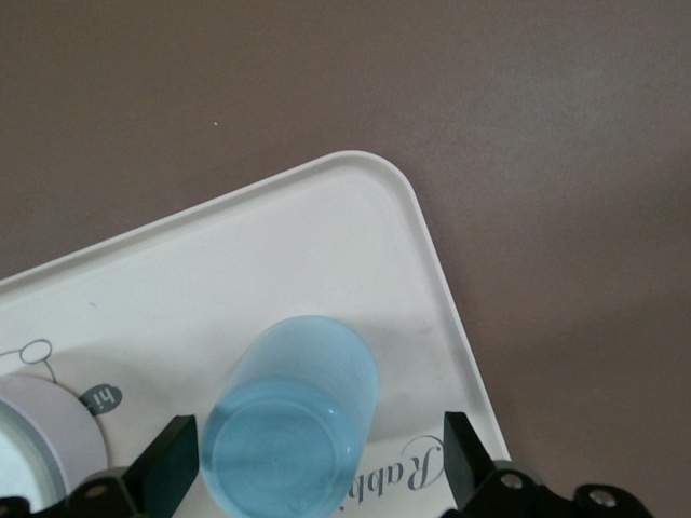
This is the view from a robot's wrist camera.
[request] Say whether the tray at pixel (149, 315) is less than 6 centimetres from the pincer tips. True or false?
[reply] false
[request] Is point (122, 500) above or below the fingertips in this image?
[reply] below
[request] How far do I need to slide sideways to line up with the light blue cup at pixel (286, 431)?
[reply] left 0.9 centimetres
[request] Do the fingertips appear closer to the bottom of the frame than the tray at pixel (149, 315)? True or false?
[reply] true
